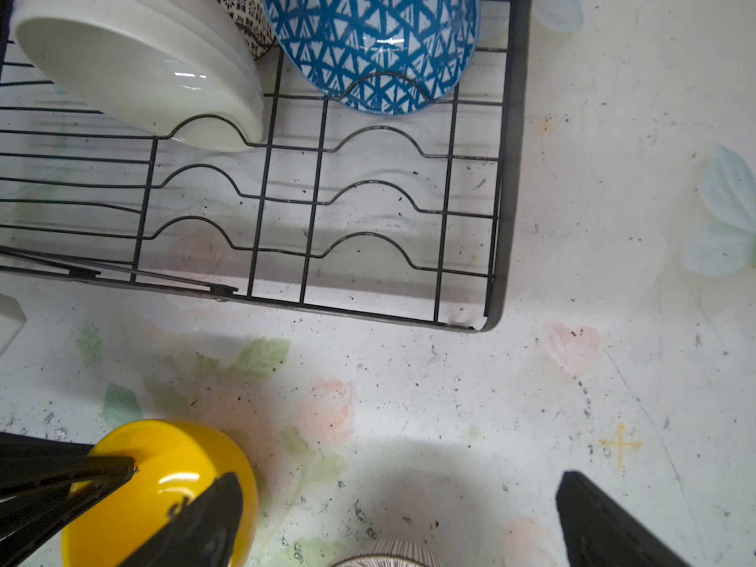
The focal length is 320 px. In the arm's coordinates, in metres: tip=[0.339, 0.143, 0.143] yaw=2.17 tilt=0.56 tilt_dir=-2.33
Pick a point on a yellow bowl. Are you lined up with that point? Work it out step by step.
Yellow bowl: pixel (135, 503)
Spot straight below the gripper: (422, 399)
Error right in the picture ≈ -0.185 m
Error up in the picture ≈ -0.059 m
Picture right, in the arm's axes = (cos(yaw), sin(yaw)) = (cos(2.17), sin(2.17)) = (-0.564, 0.826)
Picture up, in the arm's axes = (-sin(yaw), cos(yaw)) = (-0.826, -0.564)
Move = error right × picture right + error up × picture up = -0.185 × (-0.564, 0.826) + (-0.059) × (-0.826, -0.564) = (0.153, -0.120) m
Goal = tip + move = (0.339, 0.143) + (0.153, -0.120) = (0.492, 0.023) m
Distance to move = √(0.153² + (-0.120)²) = 0.194 m
Lined up (within 0.02 m)? 0.194 ≥ 0.02, so no
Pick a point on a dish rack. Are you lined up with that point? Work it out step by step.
Dish rack: pixel (359, 217)
Spot straight below the gripper: (422, 399)
Error right in the picture ≈ -0.045 m
Error up in the picture ≈ 0.123 m
Picture right, in the arm's axes = (cos(yaw), sin(yaw)) = (cos(2.17), sin(2.17)) = (-0.564, 0.826)
Picture up, in the arm's axes = (-sin(yaw), cos(yaw)) = (-0.826, -0.564)
Move = error right × picture right + error up × picture up = -0.045 × (-0.564, 0.826) + 0.123 × (-0.826, -0.564) = (-0.076, -0.107) m
Goal = tip + move = (0.339, 0.143) + (-0.076, -0.107) = (0.263, 0.036) m
Distance to move = √((-0.076)² + (-0.107)²) = 0.131 m
Lined up (within 0.02 m)? 0.131 ≥ 0.02, so no
